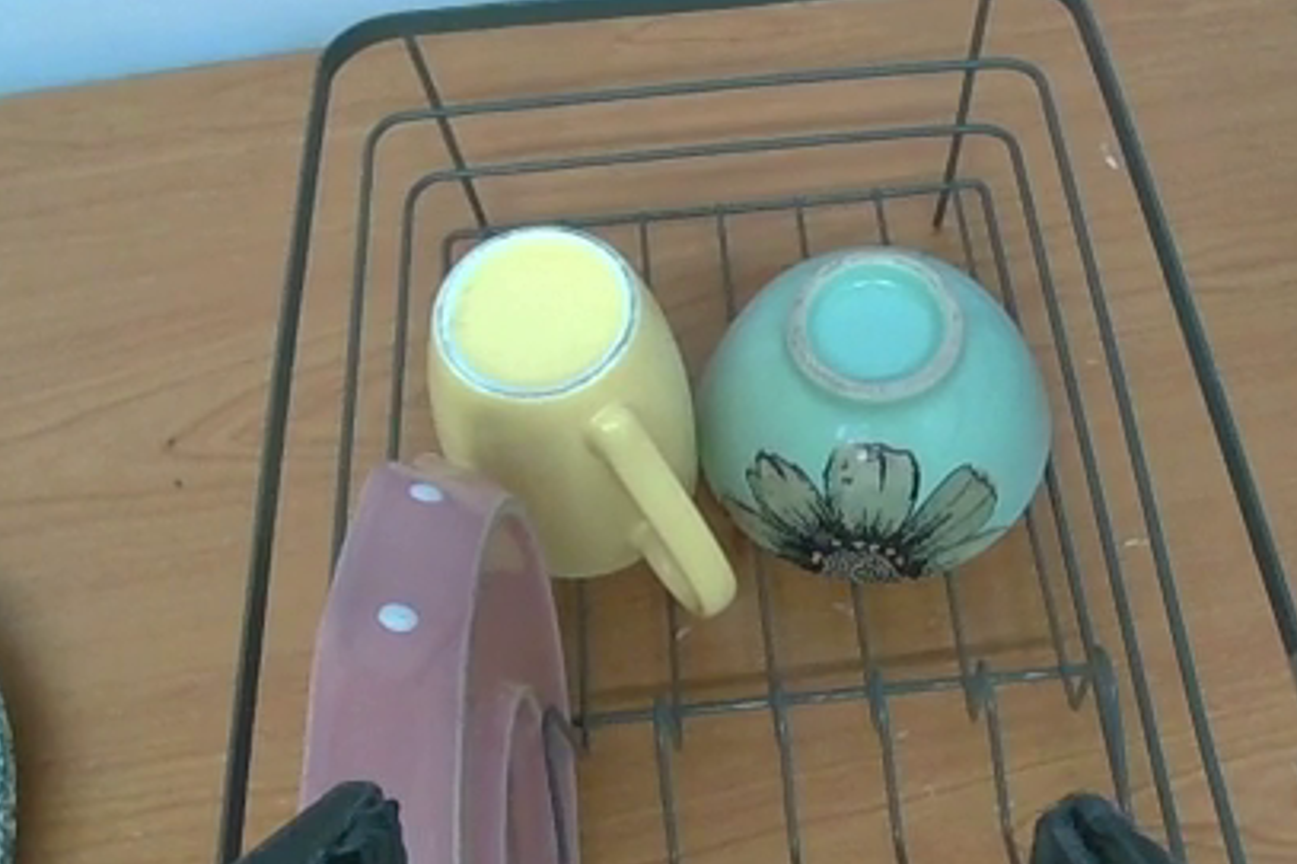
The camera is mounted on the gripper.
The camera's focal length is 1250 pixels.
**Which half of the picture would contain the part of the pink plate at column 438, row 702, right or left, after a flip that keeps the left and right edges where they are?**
left

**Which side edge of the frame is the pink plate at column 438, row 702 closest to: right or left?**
left

